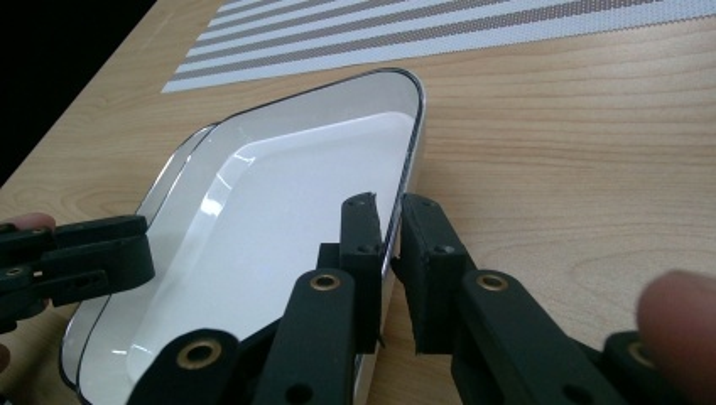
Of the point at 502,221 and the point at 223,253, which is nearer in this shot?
the point at 502,221

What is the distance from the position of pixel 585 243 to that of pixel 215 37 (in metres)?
0.363

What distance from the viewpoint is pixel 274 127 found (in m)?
0.208

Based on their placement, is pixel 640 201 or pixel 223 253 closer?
pixel 640 201

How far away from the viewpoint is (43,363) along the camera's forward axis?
21.8 cm

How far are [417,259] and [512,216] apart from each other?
3.29 inches

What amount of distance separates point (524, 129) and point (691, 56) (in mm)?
67

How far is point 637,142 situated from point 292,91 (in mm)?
196

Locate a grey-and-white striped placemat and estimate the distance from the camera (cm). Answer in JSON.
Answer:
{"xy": [423, 26], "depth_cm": 22.9}

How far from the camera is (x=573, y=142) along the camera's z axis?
0.148 metres

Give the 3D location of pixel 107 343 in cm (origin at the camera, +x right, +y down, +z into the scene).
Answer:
(-12.0, 6.8, 17.5)

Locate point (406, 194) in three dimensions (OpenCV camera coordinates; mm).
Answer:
(13, -2, 95)

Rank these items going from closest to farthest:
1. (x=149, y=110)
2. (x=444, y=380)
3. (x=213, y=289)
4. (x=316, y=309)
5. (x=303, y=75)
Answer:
(x=316, y=309), (x=444, y=380), (x=213, y=289), (x=303, y=75), (x=149, y=110)

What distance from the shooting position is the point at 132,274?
166 millimetres

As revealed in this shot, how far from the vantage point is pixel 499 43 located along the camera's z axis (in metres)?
0.195

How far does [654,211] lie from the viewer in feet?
0.406

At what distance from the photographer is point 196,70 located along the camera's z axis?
0.337 m

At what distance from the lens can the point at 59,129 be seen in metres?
0.410
